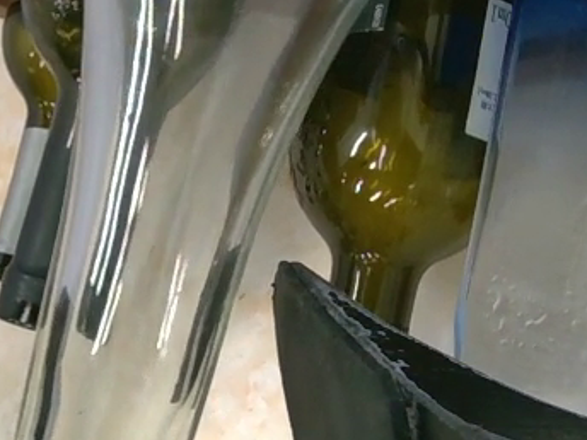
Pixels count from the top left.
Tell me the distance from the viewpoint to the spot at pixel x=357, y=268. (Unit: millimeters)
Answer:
255 mm
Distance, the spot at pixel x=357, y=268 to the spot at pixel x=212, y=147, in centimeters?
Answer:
14.4 cm
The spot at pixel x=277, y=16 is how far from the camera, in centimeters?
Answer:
12.0 cm
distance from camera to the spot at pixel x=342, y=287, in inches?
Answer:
10.2 in
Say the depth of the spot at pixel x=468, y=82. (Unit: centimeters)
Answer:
24.0 cm
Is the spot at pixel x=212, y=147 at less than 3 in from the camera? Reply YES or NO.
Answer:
NO
